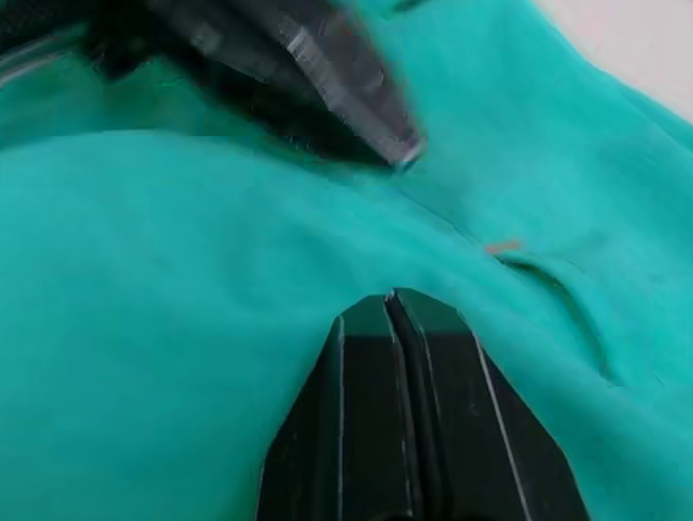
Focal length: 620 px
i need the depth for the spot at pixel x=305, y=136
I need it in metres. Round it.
It's roughly 0.12 metres from the lens.
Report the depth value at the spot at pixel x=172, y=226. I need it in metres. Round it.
About 0.11 metres from the camera.
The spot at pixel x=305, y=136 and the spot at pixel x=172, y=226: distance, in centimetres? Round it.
My estimate is 3 centimetres.
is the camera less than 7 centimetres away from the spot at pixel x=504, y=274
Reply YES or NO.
NO
